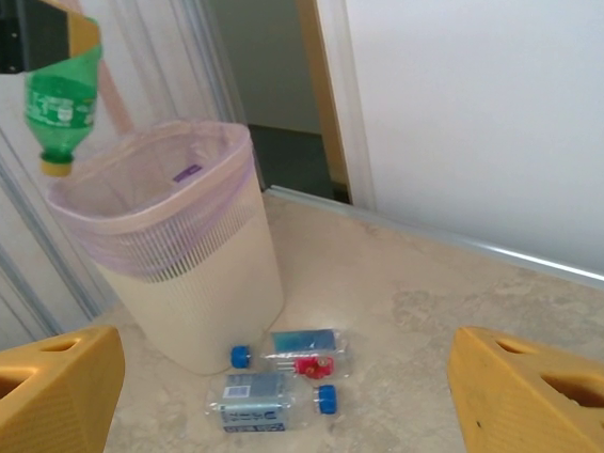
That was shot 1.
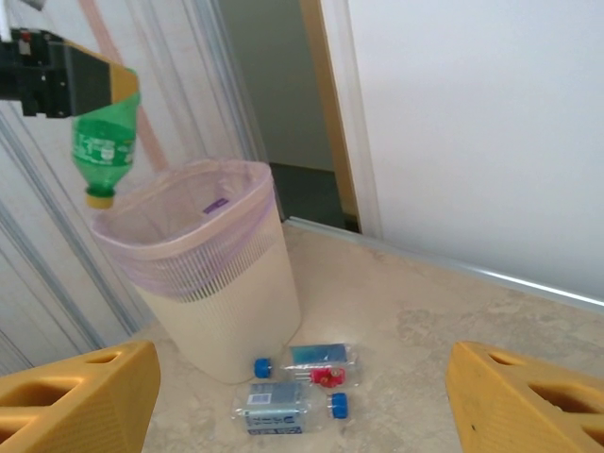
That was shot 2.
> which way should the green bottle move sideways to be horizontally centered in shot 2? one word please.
Right.
